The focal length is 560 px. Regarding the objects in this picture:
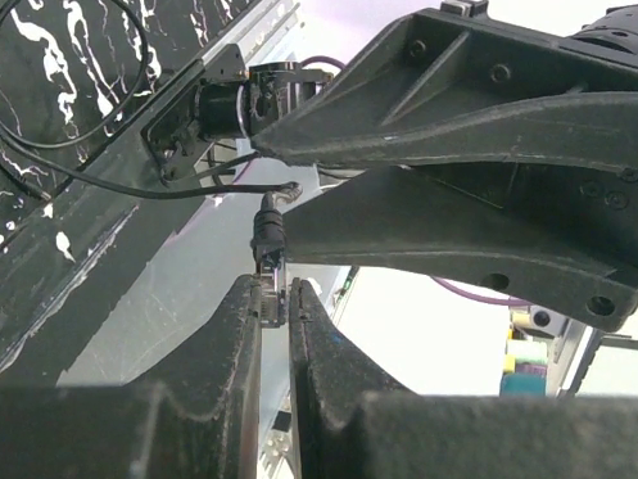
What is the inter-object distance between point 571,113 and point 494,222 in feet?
0.162

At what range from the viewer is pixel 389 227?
0.184 meters

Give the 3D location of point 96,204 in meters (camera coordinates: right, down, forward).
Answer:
(-0.193, -0.030, 0.469)

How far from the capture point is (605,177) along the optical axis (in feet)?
0.576

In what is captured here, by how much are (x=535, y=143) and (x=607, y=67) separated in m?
0.030

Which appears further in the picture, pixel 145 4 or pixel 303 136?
pixel 145 4

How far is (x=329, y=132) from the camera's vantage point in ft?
0.510

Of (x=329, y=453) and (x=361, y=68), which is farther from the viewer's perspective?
(x=361, y=68)

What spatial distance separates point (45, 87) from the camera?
40.8 cm

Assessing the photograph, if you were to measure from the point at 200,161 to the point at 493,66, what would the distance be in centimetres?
47.1

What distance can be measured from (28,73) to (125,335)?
0.808 feet

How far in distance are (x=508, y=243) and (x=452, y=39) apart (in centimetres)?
6.8

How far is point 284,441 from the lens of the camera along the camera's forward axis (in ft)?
2.708

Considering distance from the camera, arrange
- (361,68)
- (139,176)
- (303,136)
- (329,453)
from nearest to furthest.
(329,453), (303,136), (361,68), (139,176)

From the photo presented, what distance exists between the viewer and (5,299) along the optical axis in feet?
1.289

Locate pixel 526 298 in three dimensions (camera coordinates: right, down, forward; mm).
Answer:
(69, 20, 190)

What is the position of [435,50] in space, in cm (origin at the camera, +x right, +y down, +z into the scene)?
(3.8, -6.2, 18.2)

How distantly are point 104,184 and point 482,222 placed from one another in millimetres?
377

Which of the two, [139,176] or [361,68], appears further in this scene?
[139,176]

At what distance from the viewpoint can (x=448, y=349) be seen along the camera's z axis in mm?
2768

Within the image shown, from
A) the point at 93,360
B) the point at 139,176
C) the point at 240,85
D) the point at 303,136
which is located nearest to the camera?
the point at 303,136

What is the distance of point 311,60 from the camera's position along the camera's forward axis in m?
0.803

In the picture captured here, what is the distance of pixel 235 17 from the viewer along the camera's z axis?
0.650 meters
